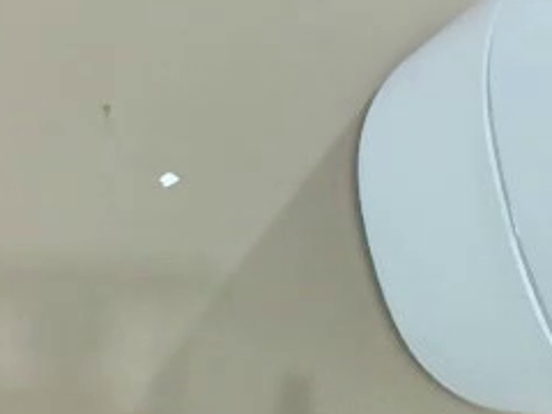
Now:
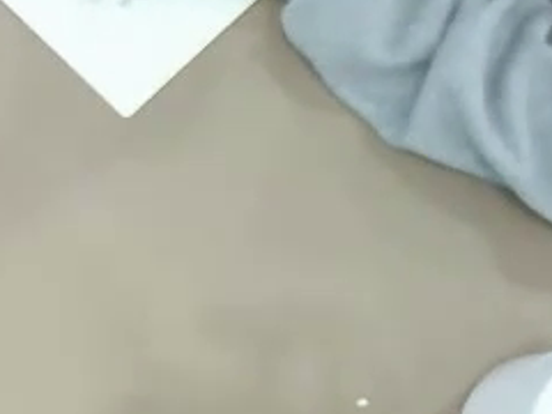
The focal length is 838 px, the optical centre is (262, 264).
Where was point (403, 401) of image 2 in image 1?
[242, 163]
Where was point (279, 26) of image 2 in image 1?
out of view
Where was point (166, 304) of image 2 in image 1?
out of view
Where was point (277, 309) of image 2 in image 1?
out of view
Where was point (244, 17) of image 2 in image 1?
out of view
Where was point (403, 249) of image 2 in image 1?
out of view
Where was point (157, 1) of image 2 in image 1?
out of view
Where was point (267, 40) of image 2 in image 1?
out of view
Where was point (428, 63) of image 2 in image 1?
out of view
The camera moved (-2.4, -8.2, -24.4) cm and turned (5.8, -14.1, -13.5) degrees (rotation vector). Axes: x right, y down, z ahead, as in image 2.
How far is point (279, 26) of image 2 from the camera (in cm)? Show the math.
Match in image 1: out of view, so can't triangulate
Estimated depth ≈ 53.5 cm
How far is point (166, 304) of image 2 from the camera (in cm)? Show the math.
Match in image 1: out of view, so can't triangulate
Estimated depth ≈ 50.5 cm
